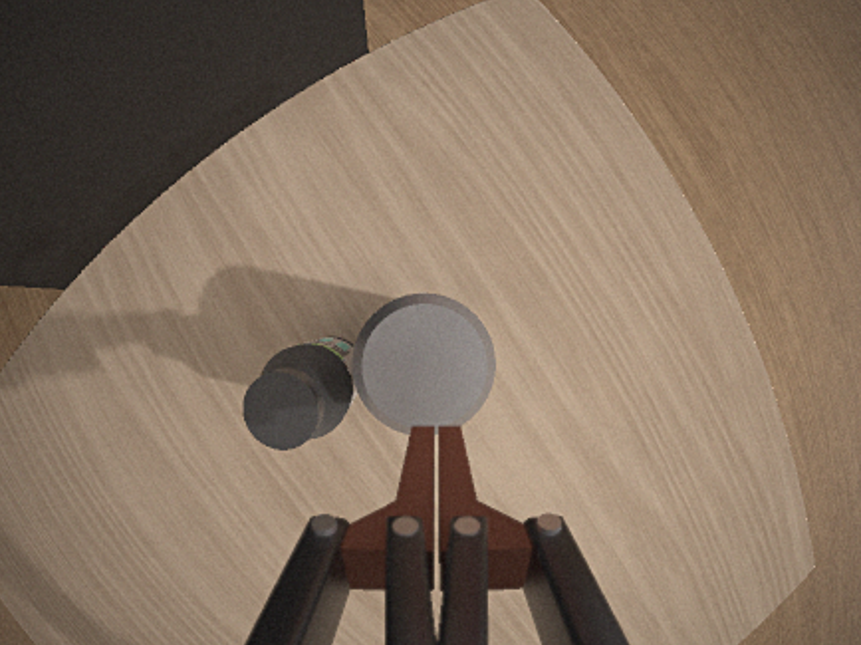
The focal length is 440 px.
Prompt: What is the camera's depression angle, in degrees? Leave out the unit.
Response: 86

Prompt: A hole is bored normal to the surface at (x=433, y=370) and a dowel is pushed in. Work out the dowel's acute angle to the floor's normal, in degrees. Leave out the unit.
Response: 0

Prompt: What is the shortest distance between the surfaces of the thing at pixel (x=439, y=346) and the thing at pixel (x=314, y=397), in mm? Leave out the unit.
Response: 8

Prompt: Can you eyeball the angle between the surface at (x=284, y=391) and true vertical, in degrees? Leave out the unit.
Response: 90

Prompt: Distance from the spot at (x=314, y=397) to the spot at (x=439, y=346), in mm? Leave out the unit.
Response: 49

